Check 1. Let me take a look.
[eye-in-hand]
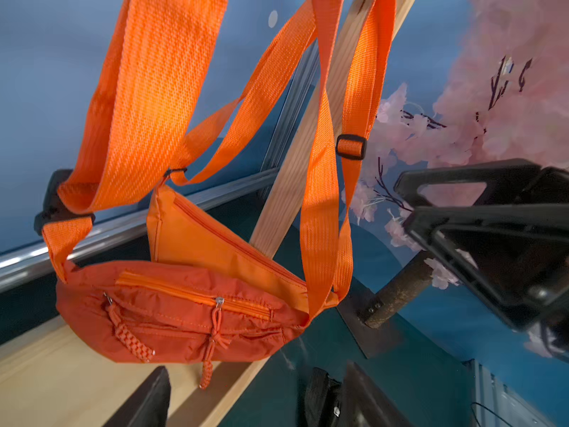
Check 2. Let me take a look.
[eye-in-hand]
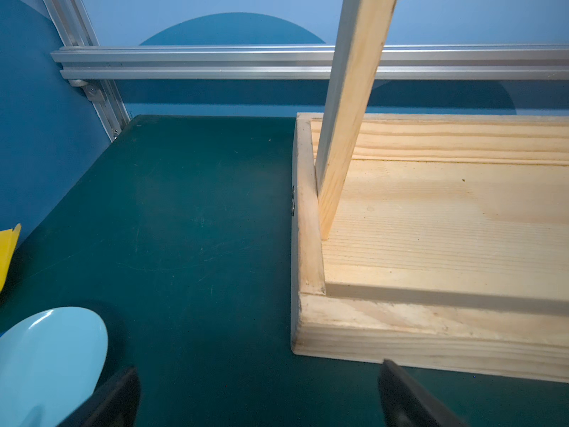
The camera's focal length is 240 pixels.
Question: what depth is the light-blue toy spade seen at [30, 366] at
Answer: Approx. 154 mm

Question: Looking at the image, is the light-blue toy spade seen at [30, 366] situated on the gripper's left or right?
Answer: Left

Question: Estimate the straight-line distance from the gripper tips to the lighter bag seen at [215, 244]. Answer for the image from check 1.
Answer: Approx. 279 mm

